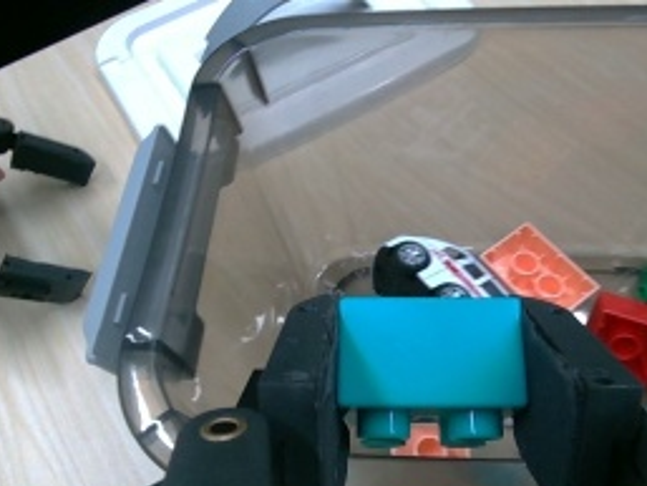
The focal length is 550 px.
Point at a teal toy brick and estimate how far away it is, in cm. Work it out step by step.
Pixel: (429, 358)
Edge pixels: (431, 298), (431, 416)
Span in pixels = 416 - 298 = 118 px
Actual span ≈ 1.9 cm
Depth = focal length · actual span / span in pixels = 550 · 1.9 / 118 = 8.9 cm
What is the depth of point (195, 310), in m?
0.163
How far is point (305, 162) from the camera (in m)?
0.243
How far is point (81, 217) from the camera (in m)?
0.326
